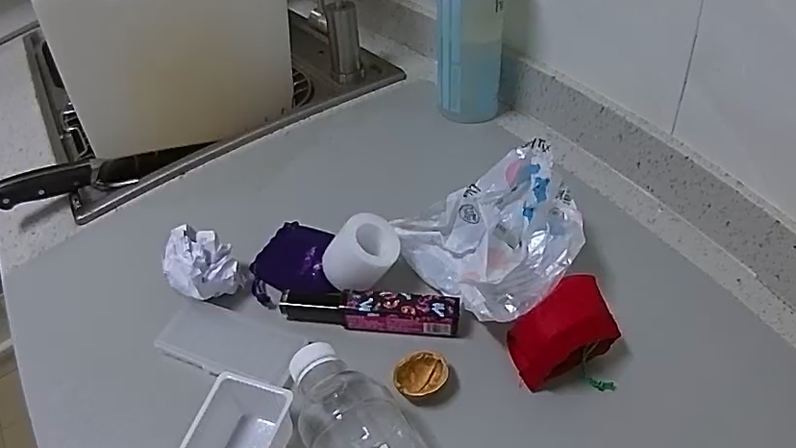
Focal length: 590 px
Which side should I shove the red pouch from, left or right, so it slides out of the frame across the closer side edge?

left

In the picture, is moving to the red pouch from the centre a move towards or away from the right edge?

towards

